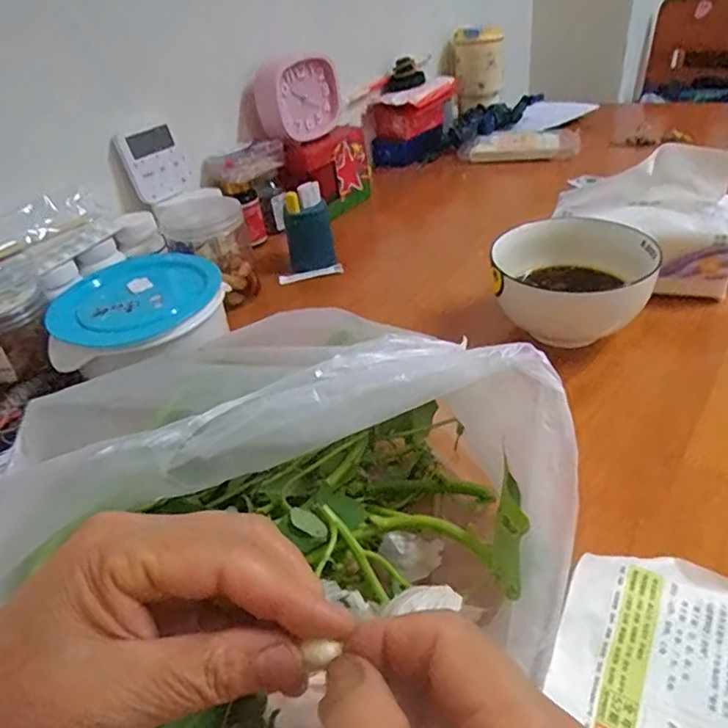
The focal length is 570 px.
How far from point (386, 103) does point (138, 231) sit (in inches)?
21.88

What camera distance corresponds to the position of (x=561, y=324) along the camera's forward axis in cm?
48.9

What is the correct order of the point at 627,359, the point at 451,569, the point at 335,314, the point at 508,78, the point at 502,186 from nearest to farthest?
the point at 451,569 → the point at 335,314 → the point at 627,359 → the point at 502,186 → the point at 508,78

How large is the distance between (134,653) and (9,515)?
13.0 cm

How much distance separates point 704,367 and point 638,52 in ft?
4.38

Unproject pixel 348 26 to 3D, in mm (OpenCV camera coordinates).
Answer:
(-33, -730, 1229)

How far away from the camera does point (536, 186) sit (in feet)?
3.04

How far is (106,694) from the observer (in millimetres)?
170

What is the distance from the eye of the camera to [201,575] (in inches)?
7.10

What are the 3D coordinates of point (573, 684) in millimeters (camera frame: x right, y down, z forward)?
(101, 154, 274)

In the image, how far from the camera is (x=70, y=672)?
6.73 inches

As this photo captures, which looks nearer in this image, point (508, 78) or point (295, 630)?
point (295, 630)

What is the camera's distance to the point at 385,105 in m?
0.99

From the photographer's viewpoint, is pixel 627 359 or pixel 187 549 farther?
pixel 627 359

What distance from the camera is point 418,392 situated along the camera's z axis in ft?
1.03

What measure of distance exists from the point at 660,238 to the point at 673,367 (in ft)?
0.43

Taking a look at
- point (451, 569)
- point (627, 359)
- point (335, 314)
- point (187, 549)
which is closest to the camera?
point (187, 549)

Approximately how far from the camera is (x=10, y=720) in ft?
0.55

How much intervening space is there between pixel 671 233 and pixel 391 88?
0.66 metres

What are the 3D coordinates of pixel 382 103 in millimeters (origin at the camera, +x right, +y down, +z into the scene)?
(33, -452, 988)

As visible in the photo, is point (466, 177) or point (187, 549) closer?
point (187, 549)

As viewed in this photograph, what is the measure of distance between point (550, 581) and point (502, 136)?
922 millimetres

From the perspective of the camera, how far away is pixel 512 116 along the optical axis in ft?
3.55
